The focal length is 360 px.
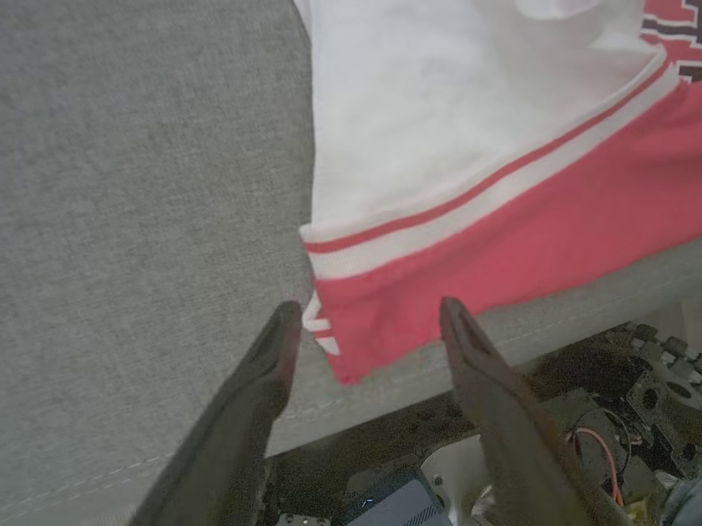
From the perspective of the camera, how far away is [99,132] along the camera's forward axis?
108 millimetres

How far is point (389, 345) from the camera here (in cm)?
13.2

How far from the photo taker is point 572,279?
0.14 m

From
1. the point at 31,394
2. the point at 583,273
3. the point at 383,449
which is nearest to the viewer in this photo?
the point at 31,394

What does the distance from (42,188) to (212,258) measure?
0.05 meters

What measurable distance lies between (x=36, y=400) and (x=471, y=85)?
17.6 cm

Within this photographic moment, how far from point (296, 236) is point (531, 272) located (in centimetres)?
9.4

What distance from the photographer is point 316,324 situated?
0.398 feet

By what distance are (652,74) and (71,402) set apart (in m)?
0.23

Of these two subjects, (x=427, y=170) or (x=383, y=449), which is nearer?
(x=427, y=170)

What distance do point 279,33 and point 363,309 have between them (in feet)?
0.31

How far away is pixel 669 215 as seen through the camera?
0.15 metres

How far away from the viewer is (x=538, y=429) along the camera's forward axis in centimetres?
6.1

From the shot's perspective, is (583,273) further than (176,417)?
Yes

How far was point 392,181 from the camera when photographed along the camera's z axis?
0.12 metres

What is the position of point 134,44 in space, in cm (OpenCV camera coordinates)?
(-6.4, -6.5, 10.9)

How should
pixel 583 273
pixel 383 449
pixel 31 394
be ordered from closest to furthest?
pixel 31 394
pixel 583 273
pixel 383 449

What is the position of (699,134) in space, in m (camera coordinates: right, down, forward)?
(0.150, -0.056, 0.142)

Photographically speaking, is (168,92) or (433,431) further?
(433,431)

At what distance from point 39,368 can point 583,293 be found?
0.21m

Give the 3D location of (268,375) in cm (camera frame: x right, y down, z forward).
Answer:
(-1.8, 2.4, 7.6)

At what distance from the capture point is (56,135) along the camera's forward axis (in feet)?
0.35

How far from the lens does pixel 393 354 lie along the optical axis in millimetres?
134
